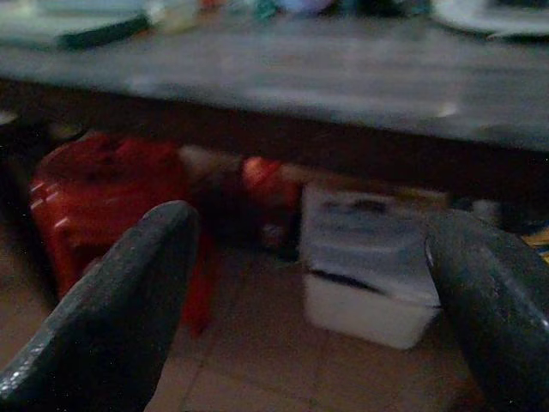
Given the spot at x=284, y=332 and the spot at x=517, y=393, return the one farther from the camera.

The farther one is the spot at x=284, y=332.

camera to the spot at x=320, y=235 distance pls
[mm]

I'd say 837 mm.

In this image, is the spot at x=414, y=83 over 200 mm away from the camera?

yes

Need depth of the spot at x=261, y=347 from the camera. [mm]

It's roughly 908 mm from the lens.

